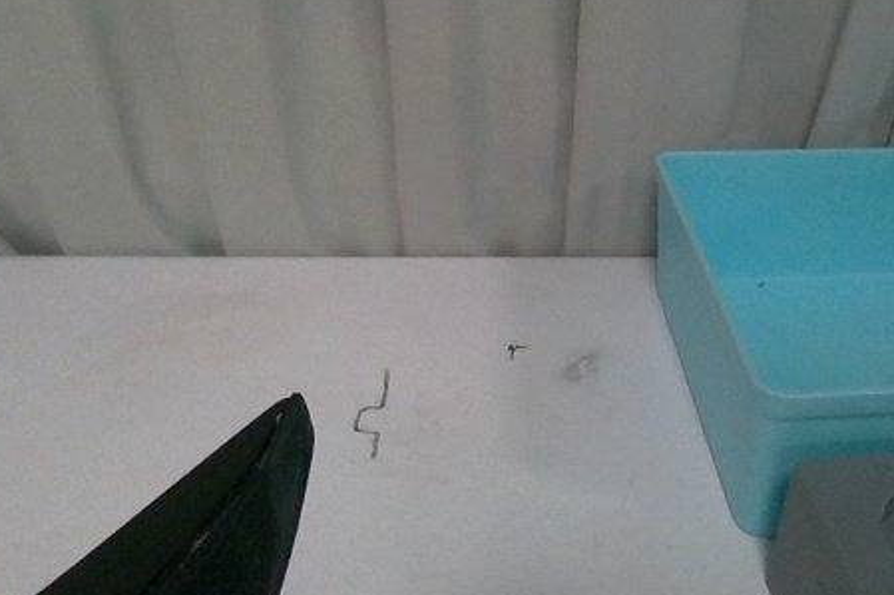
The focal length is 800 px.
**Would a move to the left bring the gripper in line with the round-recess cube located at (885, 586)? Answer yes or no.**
No.

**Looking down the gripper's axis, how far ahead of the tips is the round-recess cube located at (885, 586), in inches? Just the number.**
4.0

